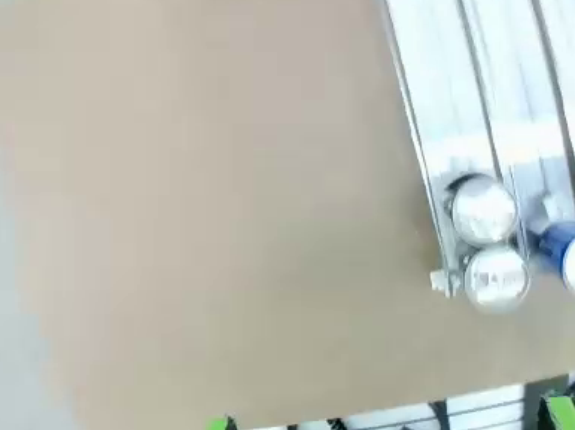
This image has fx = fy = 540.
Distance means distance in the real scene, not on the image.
The spot at (x=87, y=146) lies at a distance from the spot at (x=469, y=43) of about 42.3 centimetres.
The camera sees the spot at (x=318, y=95) at a depth of 52.7 centimetres.
The estimated distance from the spot at (x=413, y=173) to the spot at (x=133, y=42) is 33.2 centimetres.
The depth of the spot at (x=413, y=173) is 51.6 centimetres.
